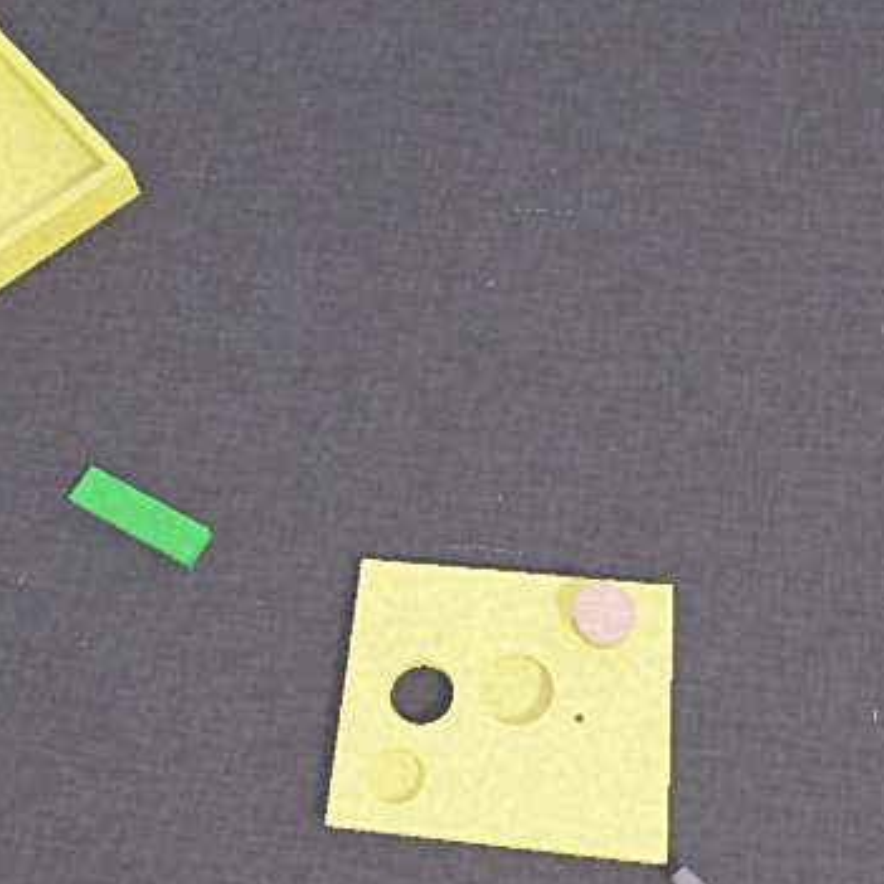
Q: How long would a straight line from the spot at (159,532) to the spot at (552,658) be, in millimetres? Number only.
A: 174
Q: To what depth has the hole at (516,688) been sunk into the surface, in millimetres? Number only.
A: 8
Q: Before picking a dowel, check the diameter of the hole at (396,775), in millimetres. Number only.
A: 22
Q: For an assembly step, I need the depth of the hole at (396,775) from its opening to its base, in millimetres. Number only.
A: 5
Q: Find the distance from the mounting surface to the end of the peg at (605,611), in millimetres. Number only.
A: 11
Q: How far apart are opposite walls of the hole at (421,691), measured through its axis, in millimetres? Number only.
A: 26
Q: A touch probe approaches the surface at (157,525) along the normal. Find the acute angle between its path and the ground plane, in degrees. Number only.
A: 89
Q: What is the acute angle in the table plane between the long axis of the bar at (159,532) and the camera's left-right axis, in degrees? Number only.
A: 29
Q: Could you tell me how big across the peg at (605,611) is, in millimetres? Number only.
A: 24
